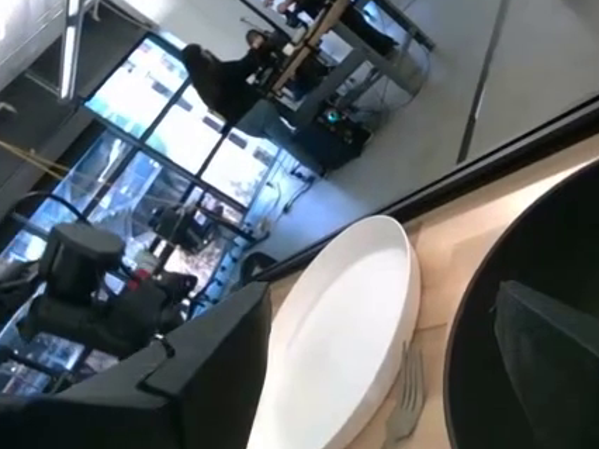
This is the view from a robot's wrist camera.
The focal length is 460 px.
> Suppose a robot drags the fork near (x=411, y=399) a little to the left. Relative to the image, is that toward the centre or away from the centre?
toward the centre
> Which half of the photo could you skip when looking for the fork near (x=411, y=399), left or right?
left
